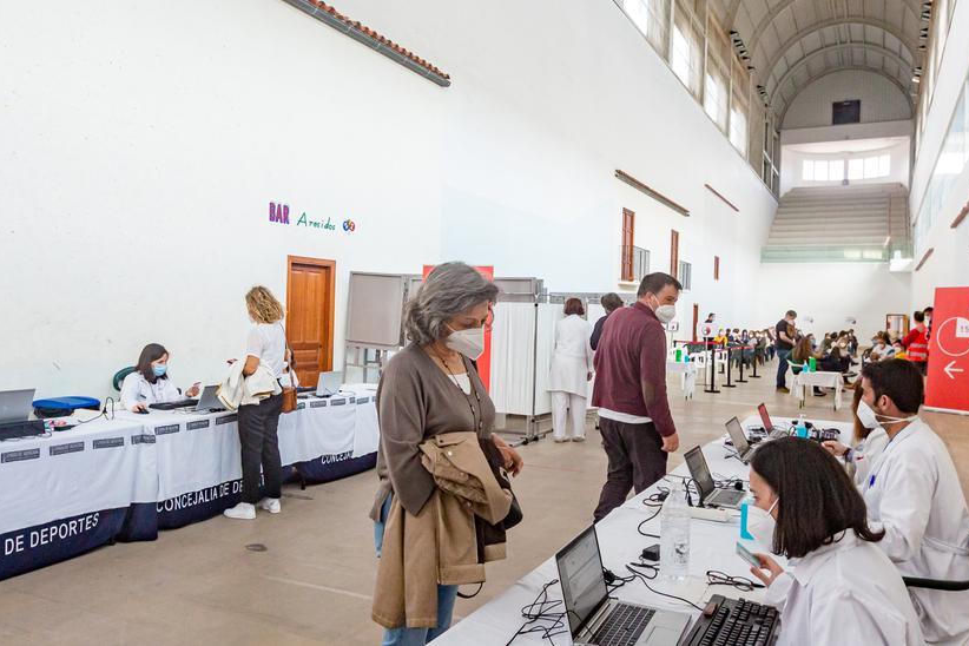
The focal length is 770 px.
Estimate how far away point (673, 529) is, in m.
2.244
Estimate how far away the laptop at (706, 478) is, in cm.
316.6
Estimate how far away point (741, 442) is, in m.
4.070
